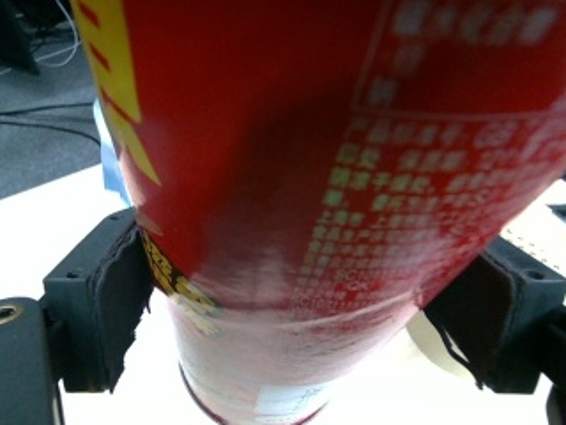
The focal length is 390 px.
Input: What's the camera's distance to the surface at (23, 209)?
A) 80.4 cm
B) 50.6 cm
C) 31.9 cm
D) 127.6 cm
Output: B)
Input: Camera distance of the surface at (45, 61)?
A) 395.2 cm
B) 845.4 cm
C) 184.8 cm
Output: C)
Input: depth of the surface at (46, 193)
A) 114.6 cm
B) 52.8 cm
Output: B)
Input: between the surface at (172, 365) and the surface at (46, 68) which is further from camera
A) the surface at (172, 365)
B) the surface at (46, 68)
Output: B)
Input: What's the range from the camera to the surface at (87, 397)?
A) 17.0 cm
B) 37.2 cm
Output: B)
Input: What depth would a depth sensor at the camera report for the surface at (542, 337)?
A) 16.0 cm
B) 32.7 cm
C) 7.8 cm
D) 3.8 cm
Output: C)
